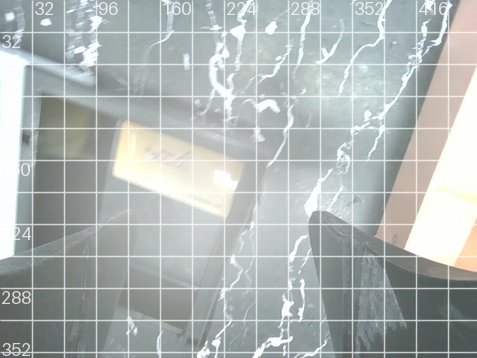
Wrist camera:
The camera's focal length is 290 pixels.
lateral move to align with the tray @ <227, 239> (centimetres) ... right by 0.2
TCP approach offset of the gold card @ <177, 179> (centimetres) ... 4.9
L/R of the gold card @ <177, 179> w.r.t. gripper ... left
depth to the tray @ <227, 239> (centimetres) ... 15.2
